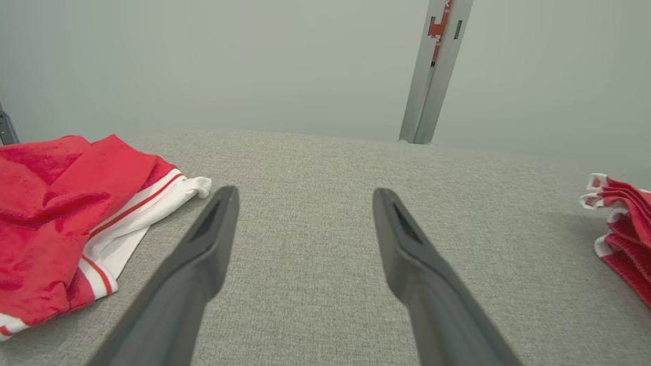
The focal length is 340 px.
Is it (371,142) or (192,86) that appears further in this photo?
(192,86)

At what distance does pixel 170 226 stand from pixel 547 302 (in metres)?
0.29

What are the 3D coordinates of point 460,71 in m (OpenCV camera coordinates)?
(0.277, -0.231, 0.719)

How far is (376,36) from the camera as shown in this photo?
0.68m

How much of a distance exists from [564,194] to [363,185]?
0.22 metres

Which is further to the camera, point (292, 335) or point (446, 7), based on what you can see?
point (446, 7)

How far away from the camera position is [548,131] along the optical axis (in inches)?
30.99

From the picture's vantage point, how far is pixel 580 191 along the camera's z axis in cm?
39.3

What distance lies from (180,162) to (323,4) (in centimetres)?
45.4

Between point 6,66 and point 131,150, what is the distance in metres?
0.70

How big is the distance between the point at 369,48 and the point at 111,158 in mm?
553

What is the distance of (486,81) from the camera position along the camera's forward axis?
727mm

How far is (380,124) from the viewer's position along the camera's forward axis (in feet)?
2.55

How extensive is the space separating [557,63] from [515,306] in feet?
2.16

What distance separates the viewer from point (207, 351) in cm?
19.4

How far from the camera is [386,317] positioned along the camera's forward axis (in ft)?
0.74

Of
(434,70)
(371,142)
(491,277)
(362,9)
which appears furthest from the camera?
(434,70)

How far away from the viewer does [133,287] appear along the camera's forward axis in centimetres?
22.4

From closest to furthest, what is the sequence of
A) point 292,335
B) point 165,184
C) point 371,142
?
point 292,335 < point 165,184 < point 371,142

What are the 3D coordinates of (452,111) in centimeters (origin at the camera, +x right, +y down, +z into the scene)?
(27.5, -15.8, 76.2)

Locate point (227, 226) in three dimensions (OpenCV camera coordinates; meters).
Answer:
(-0.026, 0.012, 0.088)

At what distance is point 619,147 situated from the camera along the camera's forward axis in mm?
806

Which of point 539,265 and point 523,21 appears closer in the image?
point 539,265
